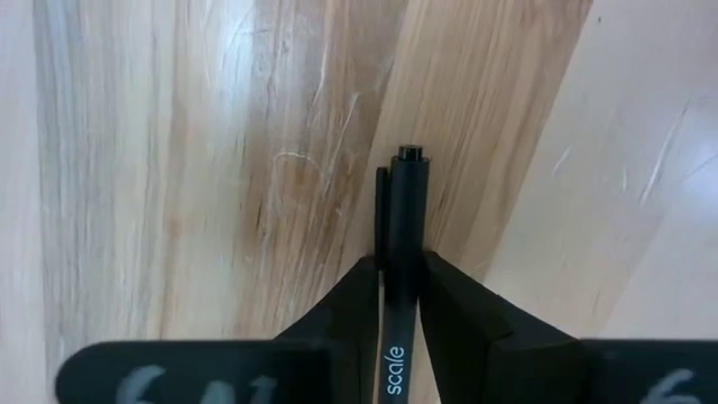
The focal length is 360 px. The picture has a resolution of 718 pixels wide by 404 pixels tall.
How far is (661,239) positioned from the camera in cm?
10.4

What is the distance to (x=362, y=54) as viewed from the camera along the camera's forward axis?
0.09 m

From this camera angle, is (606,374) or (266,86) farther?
(266,86)

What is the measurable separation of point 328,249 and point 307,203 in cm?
1.5

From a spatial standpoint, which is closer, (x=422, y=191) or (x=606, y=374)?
(x=606, y=374)

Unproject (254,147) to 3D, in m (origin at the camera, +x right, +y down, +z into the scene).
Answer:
(-0.028, -0.015, 0.096)

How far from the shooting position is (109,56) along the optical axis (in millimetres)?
88

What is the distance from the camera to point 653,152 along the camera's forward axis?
96 mm

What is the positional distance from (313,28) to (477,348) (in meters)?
0.08

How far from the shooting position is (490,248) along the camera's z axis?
0.10 m

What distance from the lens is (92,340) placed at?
11.5 centimetres

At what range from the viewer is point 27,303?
11.0cm

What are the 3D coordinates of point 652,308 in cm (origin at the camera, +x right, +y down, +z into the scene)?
(8.9, 3.1, 11.1)

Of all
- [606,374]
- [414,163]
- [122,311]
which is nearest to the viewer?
[606,374]

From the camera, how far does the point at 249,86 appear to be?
0.09 meters

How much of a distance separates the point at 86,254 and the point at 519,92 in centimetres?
12.8

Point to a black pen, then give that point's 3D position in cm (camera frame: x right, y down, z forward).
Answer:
[401,242], at (1.0, 1.0, 9.6)

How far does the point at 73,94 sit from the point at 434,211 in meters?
0.10
